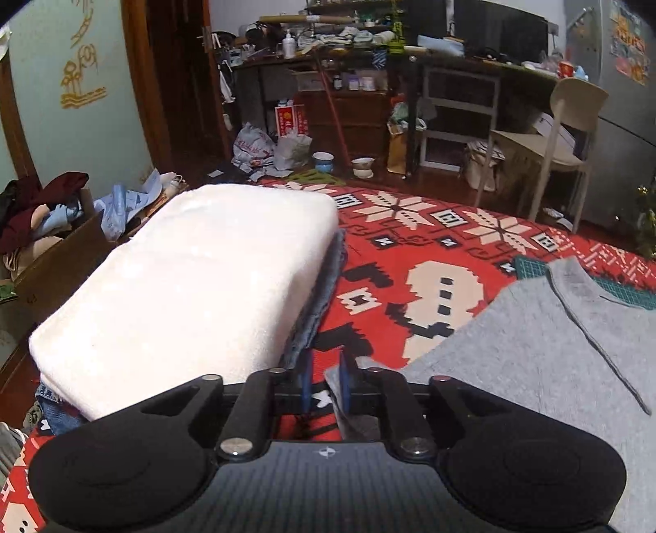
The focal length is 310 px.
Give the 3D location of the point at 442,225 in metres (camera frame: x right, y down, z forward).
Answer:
(0.128, -0.068, 0.320)

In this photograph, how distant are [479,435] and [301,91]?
191.2 centimetres

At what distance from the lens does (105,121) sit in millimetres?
1008

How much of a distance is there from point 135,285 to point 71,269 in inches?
34.58

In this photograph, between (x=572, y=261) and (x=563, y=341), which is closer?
(x=563, y=341)

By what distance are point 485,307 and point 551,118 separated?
1513mm

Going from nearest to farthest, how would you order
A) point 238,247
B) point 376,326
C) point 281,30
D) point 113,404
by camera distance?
point 113,404 → point 238,247 → point 376,326 → point 281,30

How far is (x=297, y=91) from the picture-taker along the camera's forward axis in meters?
1.597

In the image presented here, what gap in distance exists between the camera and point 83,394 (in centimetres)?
9.9

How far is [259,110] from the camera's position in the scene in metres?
2.013

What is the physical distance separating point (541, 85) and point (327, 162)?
132.7 cm

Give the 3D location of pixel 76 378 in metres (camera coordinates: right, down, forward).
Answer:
(-0.120, 0.044, 0.104)

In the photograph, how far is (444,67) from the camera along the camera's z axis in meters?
1.302

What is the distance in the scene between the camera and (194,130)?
2046mm

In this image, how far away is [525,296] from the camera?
22.1cm

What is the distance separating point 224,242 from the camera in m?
0.177

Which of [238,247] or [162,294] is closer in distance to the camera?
[162,294]

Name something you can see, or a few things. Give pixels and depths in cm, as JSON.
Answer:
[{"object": "shirt", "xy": [554, 349], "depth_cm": 18.1}, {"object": "folded white garment", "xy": [185, 279], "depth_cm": 15.4}]
